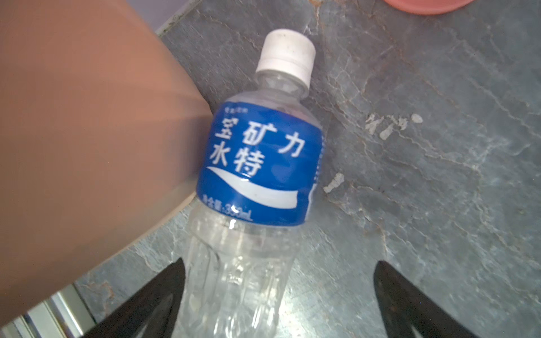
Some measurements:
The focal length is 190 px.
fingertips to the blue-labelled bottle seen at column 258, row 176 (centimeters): 5
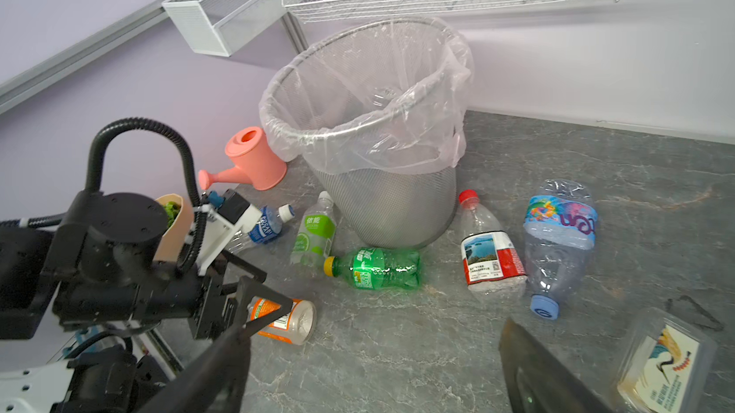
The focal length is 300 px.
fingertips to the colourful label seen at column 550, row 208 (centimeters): 43
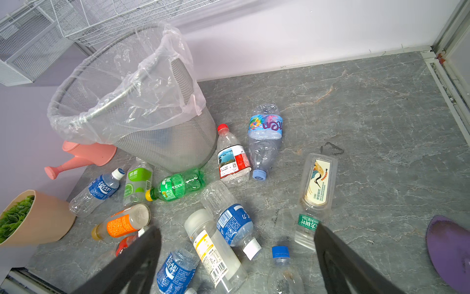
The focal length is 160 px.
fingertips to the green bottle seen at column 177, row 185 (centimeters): 35
